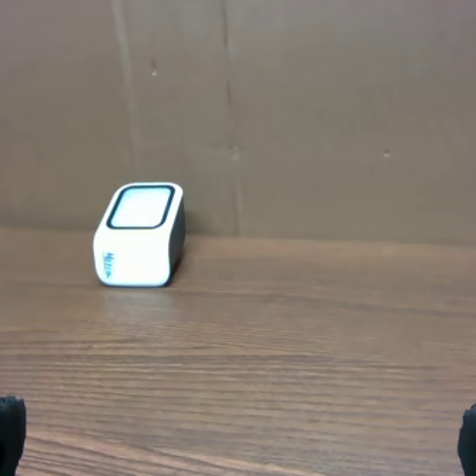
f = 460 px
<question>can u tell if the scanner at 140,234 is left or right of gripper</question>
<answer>left</answer>
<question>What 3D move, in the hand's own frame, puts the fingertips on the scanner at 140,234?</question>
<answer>left: 0.116 metres, then down: 0.124 metres, then forward: 0.410 metres</answer>
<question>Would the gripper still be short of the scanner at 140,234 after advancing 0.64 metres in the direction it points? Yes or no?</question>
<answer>no</answer>
